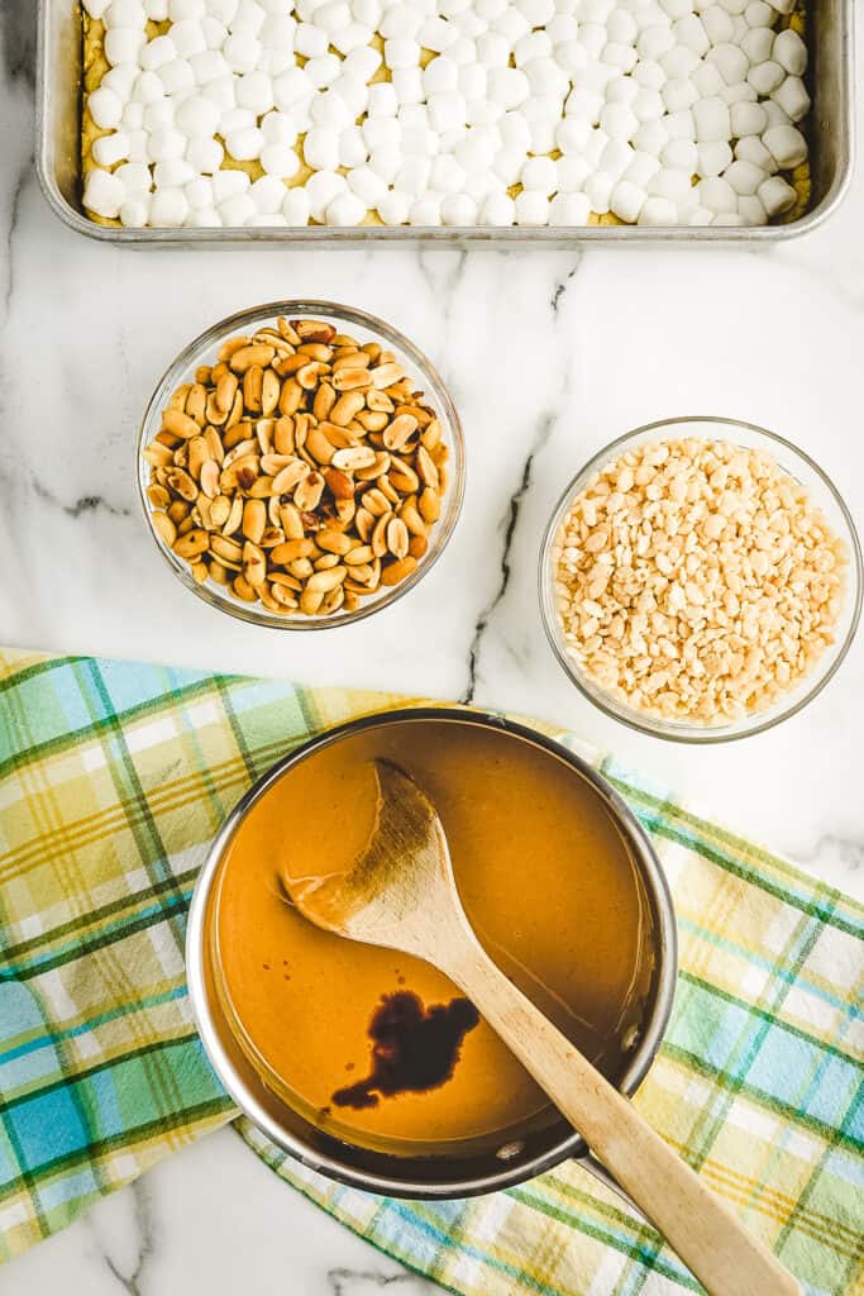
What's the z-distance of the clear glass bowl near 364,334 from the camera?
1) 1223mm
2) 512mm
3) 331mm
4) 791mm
4

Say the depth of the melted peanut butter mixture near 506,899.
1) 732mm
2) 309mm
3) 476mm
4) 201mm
1

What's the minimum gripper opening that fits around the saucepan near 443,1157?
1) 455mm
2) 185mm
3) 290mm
2

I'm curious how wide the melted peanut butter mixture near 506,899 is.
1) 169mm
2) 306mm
1

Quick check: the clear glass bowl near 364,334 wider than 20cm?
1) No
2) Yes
1

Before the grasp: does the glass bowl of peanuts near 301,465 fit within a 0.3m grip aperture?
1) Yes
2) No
1

